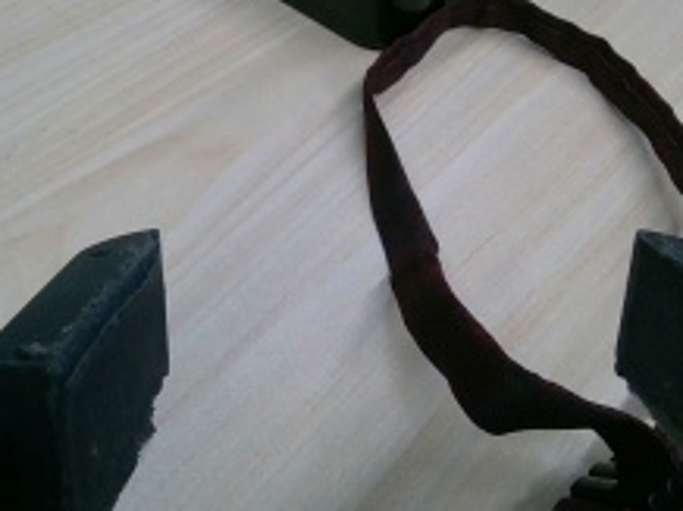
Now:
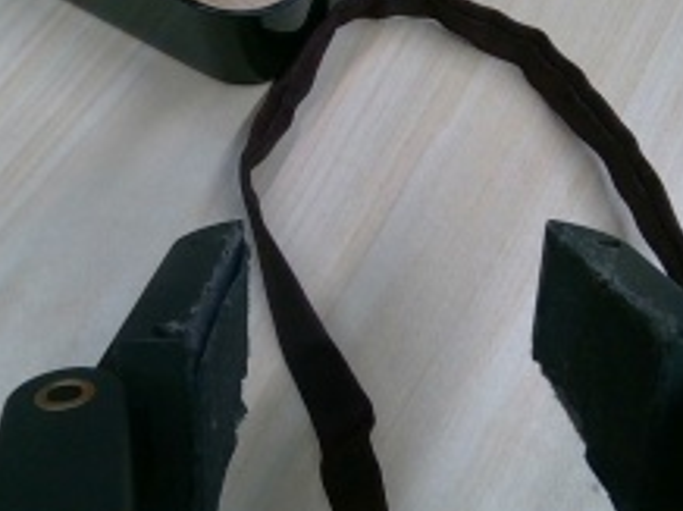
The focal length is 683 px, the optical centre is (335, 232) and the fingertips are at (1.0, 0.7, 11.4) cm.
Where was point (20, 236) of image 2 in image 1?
[192, 108]
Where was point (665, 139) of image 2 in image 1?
out of view
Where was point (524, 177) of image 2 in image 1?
[581, 140]
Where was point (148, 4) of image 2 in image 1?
out of view
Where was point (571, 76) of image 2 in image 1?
[625, 71]
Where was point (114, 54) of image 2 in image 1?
[282, 20]
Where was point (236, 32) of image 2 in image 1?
out of view
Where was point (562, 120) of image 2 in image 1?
[616, 107]
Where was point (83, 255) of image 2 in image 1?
[233, 127]
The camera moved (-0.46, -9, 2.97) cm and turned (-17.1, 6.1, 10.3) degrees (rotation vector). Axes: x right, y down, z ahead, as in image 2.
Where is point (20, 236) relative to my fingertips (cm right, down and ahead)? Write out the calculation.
Match in image 1: (192, 108)
Lens distortion: small
Without the rotation = (192, 108) rotated by (17.1, -6.1, -10.3) degrees = (52, -89)
Parallax in y = -89 - 236 = -325 px
Pixels from centre = -89 - 232 = -321 px
Depth = (focal length * move down - pixels from centre * move ahead) / parallax = (683 * (-9) - (-321) * 2.97) / (-325) = (-6147 - (-953.37)) / (-325) = -5193.63 / (-325) = 16.0 cm
Right of the camera = (x - centre x) * depth / focal length = (20 - 335) * 16.0 / 683 = -7.4 cm
Down from the camera = (y - centre y) * depth / focal length = (236 - 232) * 16.0 / 683 = 0.1 cm
Offset = (right, down, depth) - fingertips = (-7.4, 0.1, 16.0) - (1.0, 0.7, 11.4) = (-8.4, -0.6, 4.6) cm
Is that point where the fingertips would close? no
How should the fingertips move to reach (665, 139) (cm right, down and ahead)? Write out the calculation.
Match in image 1: out of view, so can't triangulate
Depth by eye ≈ 17.9 cm
Right of the camera = (x - centre x) * depth / focal length = (665 - 335) * 17.9 / 683 = 8.6 cm
Down from the camera = (y - centre y) * depth / focal length = (139 - 232) * 17.9 / 683 = -2.4 cm
Offset = (right, down, depth) - fingertips = (8.6, -2.4, 17.9) - (1.0, 0.7, 11.4) = (7.6, -3.1, 6.5) cm
Is that point where the fingertips would close? no
